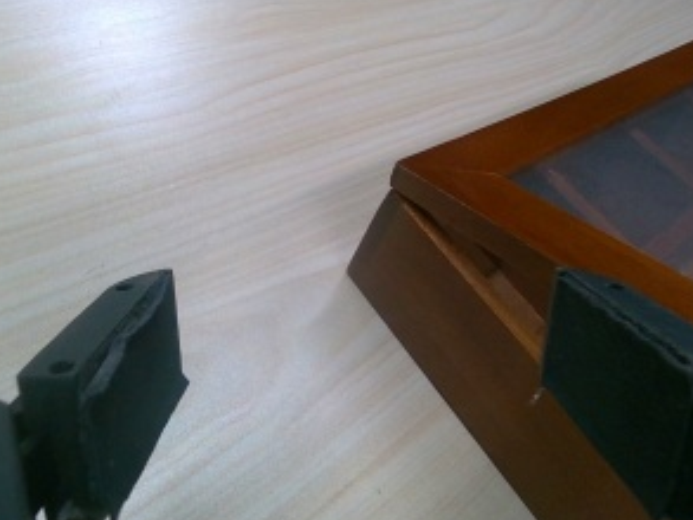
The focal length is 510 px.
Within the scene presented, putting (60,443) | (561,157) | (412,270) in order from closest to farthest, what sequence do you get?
(60,443)
(412,270)
(561,157)

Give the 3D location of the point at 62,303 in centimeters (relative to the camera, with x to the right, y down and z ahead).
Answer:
(-9.7, 1.5, 16.7)

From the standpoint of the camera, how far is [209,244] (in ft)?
0.65

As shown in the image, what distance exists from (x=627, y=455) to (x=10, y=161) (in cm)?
21.8

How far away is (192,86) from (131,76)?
2.9 centimetres

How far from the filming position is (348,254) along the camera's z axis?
0.21m

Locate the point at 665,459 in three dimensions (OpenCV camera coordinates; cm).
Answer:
(4.2, 2.6, 7.0)

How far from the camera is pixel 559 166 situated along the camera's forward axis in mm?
194

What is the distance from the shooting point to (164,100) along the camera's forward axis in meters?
0.23

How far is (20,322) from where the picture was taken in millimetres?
160

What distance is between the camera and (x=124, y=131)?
216 mm

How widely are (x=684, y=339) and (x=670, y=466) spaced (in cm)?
1.7

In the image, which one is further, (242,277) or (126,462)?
(242,277)

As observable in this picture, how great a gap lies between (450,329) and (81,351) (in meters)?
0.13

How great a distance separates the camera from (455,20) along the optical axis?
1.152ft

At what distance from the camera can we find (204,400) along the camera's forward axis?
0.538ft

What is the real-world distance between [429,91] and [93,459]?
0.910 feet

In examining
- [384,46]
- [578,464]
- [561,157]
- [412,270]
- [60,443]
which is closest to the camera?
[60,443]

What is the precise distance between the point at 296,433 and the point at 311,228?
0.284ft

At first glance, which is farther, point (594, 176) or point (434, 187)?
point (594, 176)

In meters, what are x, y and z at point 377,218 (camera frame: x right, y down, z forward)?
(0.010, -0.015, 0.181)

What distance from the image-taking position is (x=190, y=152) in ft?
0.72

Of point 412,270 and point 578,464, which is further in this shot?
point 412,270
